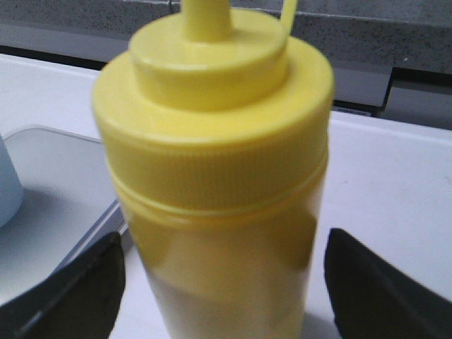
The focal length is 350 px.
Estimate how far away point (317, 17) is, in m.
0.304
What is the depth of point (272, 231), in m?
0.086
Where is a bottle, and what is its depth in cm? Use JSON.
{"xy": [212, 109], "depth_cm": 7.2}
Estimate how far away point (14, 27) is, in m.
0.487
